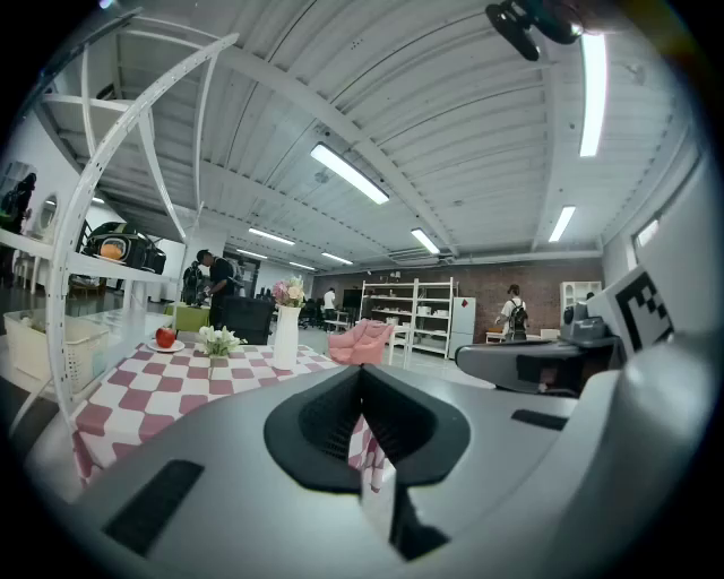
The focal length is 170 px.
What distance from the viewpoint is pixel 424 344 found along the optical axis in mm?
4546

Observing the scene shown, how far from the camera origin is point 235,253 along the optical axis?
4768mm

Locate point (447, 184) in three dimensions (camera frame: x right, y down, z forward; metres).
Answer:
(1.296, -1.458, 2.144)

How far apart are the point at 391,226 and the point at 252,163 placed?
2961 millimetres

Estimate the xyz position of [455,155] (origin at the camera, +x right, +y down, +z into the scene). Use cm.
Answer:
(115.7, -154.9, 160.7)

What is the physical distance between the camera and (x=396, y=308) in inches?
202.73

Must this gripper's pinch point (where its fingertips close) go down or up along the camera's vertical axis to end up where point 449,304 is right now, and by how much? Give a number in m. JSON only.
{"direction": "down", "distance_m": 0.475}

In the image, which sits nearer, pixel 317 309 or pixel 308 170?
pixel 308 170

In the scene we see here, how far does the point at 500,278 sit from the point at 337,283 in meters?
5.28

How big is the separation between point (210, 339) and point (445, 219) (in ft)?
12.23

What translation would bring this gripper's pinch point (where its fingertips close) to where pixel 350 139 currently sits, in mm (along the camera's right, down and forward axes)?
(-104, -1570, 1367)

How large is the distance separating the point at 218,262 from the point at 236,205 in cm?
194.1

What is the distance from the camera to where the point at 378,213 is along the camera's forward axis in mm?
3230

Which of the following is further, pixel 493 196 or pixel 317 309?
pixel 317 309

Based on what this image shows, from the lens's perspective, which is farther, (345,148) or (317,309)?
(317,309)

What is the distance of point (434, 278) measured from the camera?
15.806 feet

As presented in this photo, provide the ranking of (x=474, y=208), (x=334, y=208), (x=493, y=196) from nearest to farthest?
(x=493, y=196)
(x=474, y=208)
(x=334, y=208)

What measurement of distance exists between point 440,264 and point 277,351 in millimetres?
4999

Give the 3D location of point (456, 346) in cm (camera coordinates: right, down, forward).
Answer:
(235.6, 153.1, 367.8)

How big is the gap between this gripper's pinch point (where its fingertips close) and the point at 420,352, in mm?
4927

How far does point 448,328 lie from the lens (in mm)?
3885

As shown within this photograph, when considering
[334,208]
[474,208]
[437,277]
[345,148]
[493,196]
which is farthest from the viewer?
[437,277]

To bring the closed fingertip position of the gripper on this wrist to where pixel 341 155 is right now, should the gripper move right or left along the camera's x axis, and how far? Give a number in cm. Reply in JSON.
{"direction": "left", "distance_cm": 20.4}

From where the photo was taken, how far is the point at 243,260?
491.5 centimetres

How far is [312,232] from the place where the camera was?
14.769ft

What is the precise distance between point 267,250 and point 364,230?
3393 millimetres

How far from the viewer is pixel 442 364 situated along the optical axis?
10.904 ft
